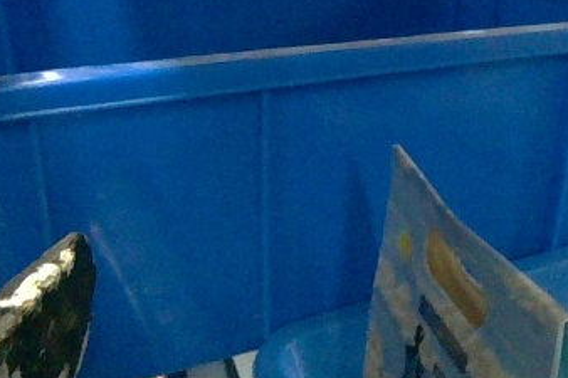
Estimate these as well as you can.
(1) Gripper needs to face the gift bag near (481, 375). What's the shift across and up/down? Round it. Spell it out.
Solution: four centimetres to the right; eleven centimetres down
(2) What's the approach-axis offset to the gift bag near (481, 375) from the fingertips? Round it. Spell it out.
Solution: six centimetres
